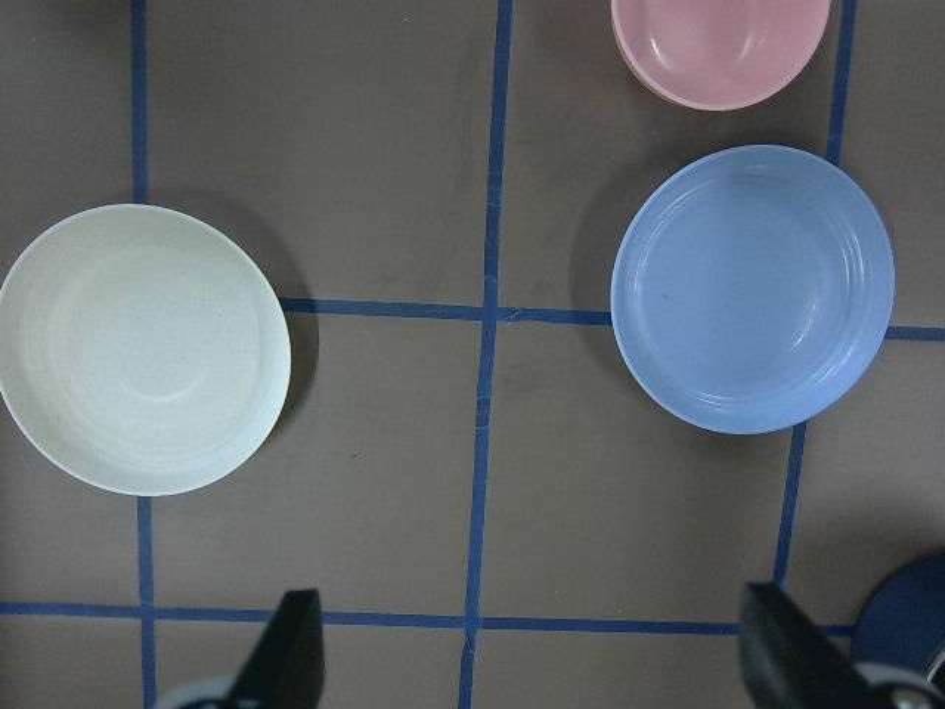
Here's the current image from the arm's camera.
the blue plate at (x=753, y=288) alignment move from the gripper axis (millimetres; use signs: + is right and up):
+187, +68
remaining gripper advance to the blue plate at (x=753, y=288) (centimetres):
34.5
